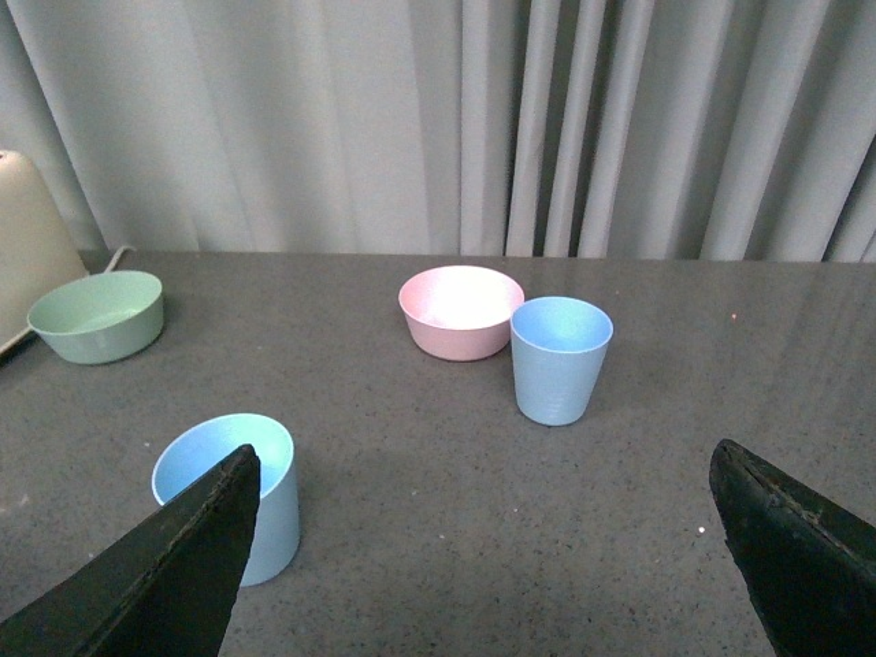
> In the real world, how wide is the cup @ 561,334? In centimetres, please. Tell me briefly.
About 6.5 cm.
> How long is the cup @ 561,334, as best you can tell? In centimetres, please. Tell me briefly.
About 10.3 cm, I think.
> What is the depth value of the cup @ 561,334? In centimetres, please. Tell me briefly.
Maybe 45.4 cm.
